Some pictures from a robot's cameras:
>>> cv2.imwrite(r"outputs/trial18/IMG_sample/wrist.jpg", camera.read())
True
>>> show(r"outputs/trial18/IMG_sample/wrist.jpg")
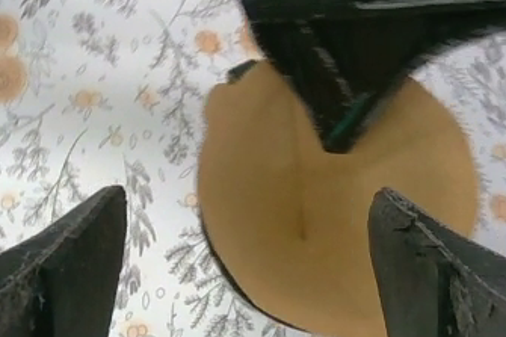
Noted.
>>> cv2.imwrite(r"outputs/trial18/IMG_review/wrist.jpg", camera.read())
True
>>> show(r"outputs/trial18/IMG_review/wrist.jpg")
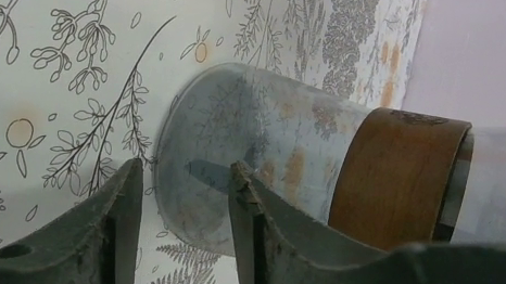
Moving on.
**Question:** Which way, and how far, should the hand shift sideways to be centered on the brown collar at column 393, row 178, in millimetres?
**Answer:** Right by 64 millimetres.

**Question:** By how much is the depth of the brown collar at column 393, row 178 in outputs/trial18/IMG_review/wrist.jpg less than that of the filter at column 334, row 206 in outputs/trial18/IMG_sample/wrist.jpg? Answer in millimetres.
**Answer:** 140 millimetres.

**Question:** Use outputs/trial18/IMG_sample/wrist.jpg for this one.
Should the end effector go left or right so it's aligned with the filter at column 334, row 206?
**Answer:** Right.

